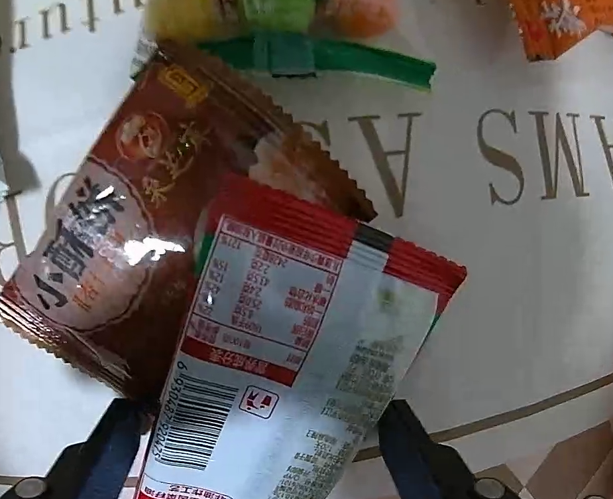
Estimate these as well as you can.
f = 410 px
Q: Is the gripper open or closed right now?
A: The gripper is open, with its two fingers spread apart.
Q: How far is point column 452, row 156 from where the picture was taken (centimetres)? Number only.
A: 11.3
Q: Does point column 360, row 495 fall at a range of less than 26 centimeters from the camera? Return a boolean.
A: True
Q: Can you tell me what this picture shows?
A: A robot gripper is reaching toward some snack packets, including a brown one and a red-and-white one, lying on a pale surface printed with large letters.
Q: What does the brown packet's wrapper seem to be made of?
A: Shiny plastic film
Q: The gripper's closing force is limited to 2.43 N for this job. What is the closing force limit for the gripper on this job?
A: The closing force is limited to 2.43 N.
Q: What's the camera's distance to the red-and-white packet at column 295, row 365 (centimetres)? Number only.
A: 8.8
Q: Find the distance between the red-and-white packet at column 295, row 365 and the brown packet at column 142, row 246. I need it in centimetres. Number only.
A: 4.3
